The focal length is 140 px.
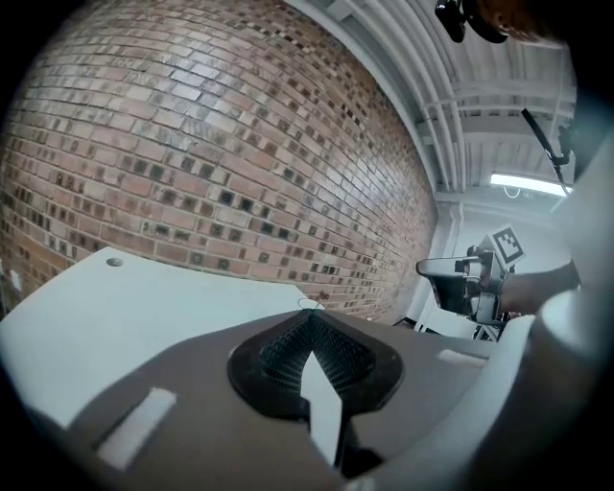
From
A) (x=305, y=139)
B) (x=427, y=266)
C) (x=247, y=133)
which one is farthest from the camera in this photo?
(x=305, y=139)

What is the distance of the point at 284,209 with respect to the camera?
59.9 cm

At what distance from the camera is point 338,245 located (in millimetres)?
832

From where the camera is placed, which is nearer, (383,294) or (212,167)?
(212,167)

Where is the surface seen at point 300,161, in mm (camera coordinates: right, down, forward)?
(-33, -353, 585)

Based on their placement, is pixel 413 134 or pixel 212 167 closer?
pixel 212 167

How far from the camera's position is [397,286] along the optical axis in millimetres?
1640

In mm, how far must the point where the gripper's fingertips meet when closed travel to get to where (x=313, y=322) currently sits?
13

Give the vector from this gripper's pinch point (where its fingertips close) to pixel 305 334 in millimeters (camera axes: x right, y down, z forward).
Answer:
(-10, 14, -14)

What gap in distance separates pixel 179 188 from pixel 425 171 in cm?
246.5

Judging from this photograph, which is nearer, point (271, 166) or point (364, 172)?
point (271, 166)

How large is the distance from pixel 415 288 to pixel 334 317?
3254mm

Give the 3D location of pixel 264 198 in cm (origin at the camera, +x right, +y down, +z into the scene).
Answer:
(-17.2, -17.3, 54.1)

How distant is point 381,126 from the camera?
0.842 m

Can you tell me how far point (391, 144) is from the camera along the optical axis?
3.125 ft

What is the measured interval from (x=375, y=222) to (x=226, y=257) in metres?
0.970

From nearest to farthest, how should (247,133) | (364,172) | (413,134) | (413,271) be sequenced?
(247,133), (364,172), (413,134), (413,271)

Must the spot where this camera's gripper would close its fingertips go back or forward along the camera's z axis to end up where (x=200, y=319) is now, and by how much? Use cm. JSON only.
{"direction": "forward", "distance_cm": 17.0}

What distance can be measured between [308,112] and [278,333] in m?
0.803

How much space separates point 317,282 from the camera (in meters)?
0.805

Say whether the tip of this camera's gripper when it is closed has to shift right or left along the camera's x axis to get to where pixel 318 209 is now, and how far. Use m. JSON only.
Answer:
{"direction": "right", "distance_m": 0.044}

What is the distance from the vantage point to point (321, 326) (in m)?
0.091

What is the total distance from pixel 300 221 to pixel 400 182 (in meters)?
1.087

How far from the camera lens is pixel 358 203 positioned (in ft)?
2.796

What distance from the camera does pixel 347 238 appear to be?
2.844ft

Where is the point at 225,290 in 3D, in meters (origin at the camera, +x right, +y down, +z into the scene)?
(-0.280, 0.164, 0.441)

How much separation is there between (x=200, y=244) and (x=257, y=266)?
9.40 inches
